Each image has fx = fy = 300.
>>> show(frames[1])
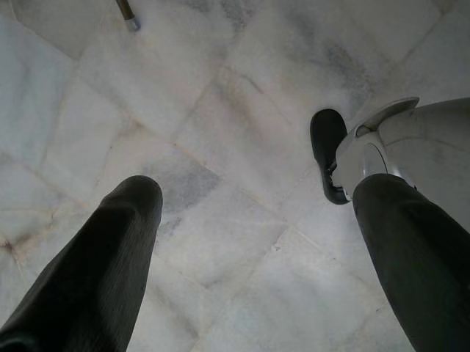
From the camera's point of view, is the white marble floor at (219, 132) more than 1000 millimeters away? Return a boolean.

false

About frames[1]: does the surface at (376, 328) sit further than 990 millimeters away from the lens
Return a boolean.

false

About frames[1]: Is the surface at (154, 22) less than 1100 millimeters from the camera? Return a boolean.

true

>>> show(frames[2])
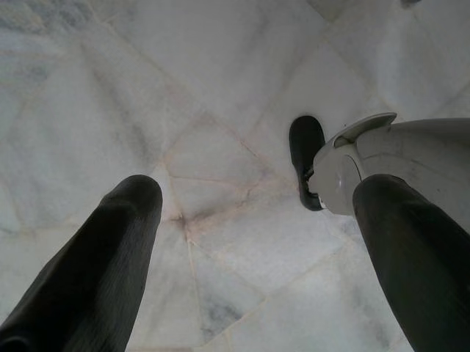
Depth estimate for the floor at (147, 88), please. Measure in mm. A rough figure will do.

590 millimeters

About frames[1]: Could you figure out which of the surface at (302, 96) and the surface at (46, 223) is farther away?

the surface at (46, 223)

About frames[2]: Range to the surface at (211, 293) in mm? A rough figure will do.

640 millimeters

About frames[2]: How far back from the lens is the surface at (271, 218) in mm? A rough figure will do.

608 millimeters

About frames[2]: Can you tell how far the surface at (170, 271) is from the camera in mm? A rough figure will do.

640 millimeters

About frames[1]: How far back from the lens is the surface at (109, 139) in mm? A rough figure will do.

644 millimeters

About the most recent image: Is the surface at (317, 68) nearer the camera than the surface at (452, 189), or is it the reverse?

the surface at (452, 189)

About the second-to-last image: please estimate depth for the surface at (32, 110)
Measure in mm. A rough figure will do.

658 millimeters

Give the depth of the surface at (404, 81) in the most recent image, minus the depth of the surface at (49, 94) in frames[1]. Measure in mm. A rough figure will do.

-87 millimeters

